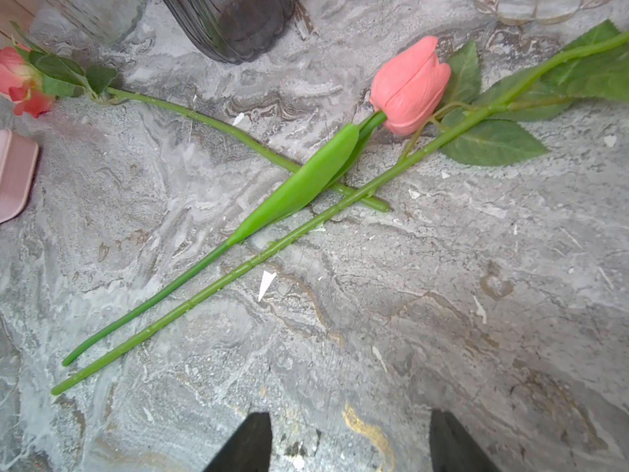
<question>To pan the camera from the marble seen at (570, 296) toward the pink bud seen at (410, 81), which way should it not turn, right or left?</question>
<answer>Right</answer>
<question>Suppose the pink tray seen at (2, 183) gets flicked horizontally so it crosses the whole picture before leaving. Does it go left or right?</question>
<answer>Right</answer>
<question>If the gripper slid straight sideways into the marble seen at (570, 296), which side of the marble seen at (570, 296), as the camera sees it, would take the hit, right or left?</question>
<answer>Left</answer>
